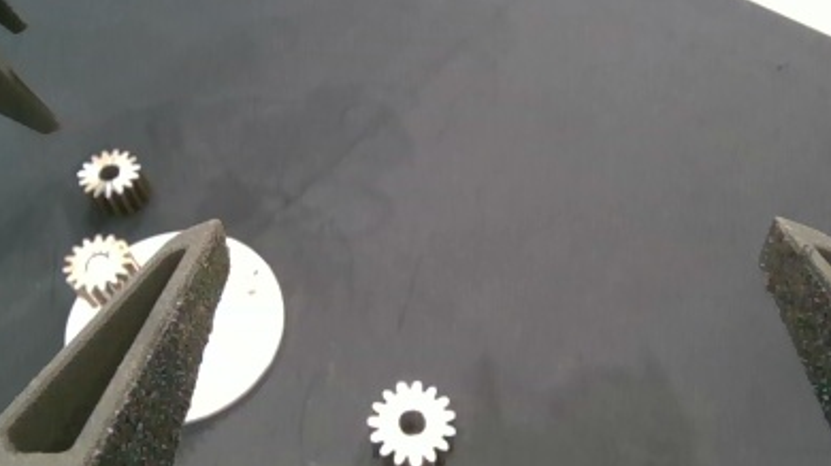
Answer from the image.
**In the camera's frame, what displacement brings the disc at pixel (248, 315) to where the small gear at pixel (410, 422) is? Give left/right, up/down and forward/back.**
107 mm right, 62 mm down, 33 mm back

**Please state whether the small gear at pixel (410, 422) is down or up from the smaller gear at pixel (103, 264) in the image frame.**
Down

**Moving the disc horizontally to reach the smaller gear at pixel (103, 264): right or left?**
Left

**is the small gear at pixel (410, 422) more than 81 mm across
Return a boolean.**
False

